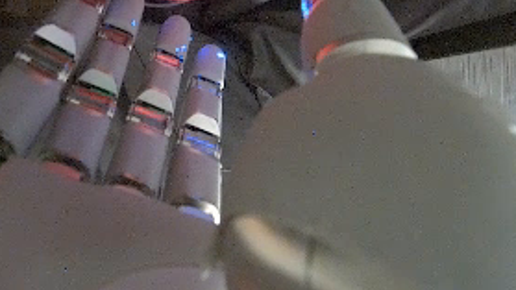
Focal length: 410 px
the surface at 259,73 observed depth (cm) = 31.8
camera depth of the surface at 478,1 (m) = 0.218
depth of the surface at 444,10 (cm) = 23.2
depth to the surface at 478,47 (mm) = 215
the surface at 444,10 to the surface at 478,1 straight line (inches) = 0.7
